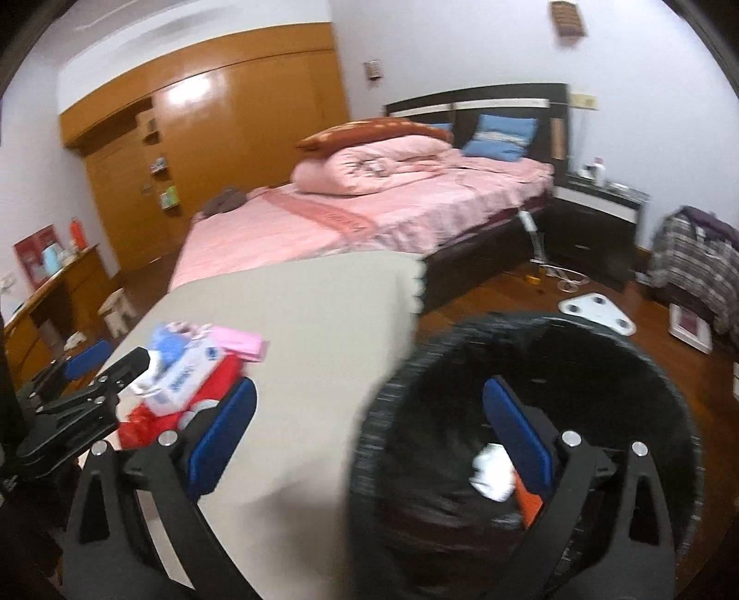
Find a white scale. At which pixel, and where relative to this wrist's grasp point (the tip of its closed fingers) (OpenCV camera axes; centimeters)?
[601, 314], offset (96.8, 1.3, 76.8)

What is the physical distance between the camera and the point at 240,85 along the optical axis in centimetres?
222.7

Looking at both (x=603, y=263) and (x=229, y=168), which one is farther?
(x=229, y=168)

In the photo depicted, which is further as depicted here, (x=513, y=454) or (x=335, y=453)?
(x=335, y=453)

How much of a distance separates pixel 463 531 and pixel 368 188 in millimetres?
1189

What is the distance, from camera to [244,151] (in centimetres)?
264.8

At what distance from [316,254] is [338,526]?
0.77m

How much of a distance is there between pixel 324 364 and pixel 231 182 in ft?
10.56

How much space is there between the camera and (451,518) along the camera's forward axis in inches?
7.97

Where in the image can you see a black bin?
(647, 369)

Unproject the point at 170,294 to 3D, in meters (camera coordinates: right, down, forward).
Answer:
(-0.485, -0.020, 0.559)

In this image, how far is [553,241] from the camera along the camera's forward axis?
1.25 metres

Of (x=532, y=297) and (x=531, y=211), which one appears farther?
(x=531, y=211)

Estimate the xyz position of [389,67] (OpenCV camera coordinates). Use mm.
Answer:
(185, -2308, 2057)

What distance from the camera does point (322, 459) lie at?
21.2cm

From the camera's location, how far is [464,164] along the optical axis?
143.3 centimetres

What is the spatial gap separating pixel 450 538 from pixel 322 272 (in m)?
0.44

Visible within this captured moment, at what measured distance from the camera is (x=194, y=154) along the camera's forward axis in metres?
2.37

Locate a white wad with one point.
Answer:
(492,471)

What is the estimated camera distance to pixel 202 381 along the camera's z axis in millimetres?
257
